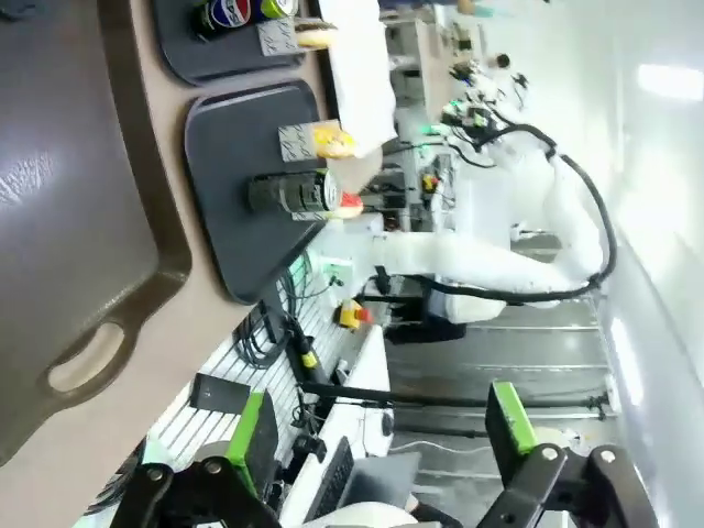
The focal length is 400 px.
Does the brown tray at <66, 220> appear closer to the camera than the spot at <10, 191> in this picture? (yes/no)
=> no
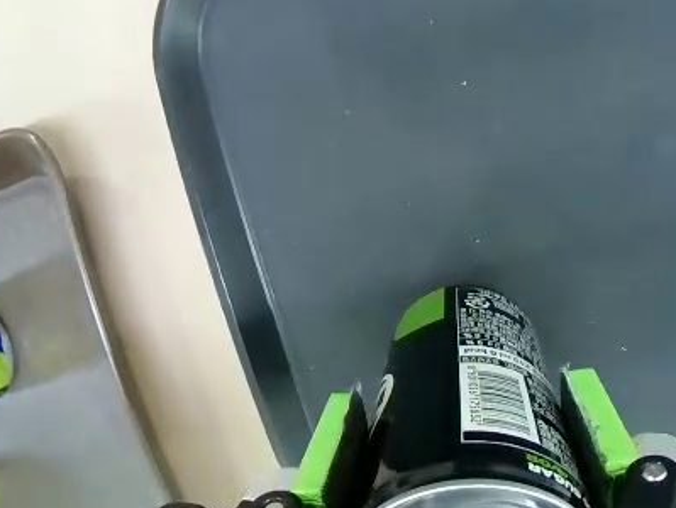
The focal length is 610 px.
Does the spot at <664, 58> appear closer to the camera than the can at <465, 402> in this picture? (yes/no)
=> no
